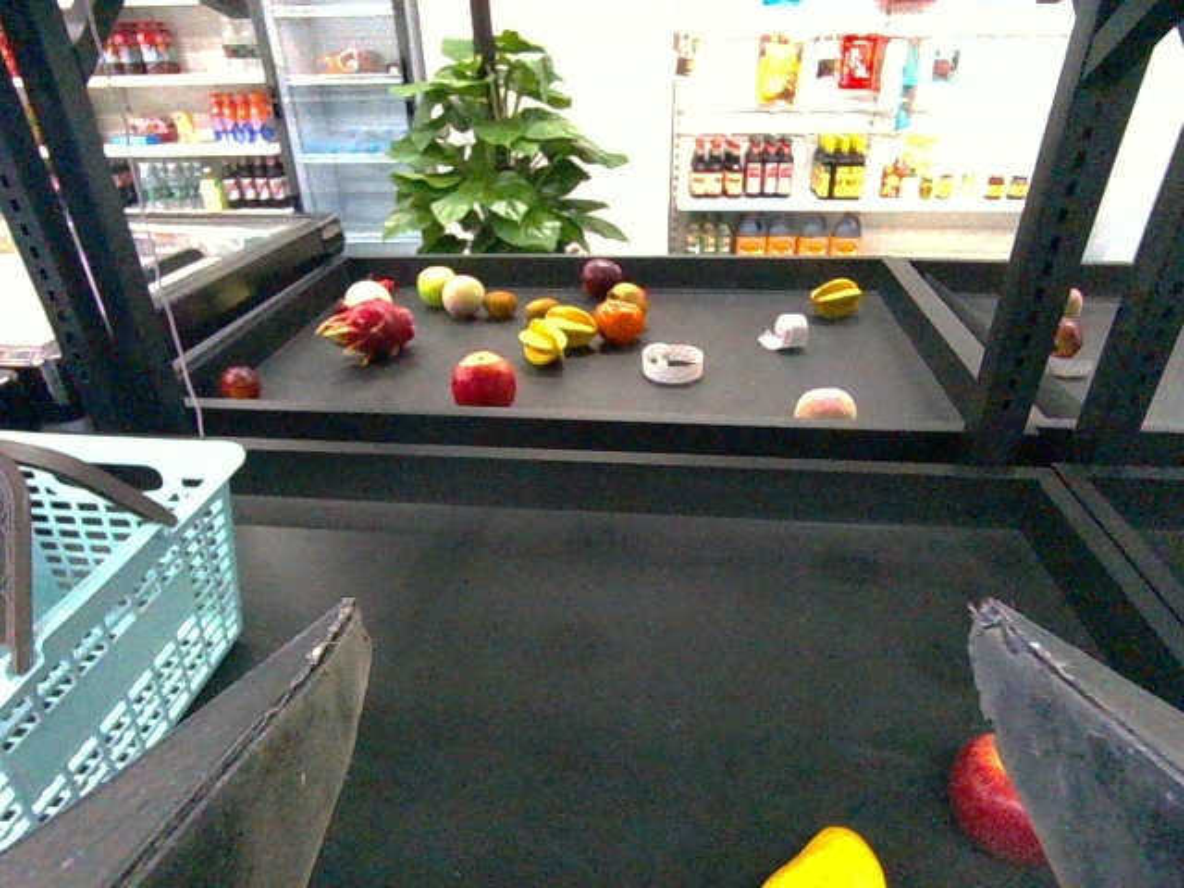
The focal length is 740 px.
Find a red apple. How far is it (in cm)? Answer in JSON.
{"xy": [483, 378], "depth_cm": 102.7}
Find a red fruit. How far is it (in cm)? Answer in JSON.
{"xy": [372, 328], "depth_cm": 119.3}
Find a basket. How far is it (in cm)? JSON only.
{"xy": [137, 605], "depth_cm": 51.9}
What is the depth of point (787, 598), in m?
0.722
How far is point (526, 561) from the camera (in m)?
0.777
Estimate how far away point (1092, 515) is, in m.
0.740
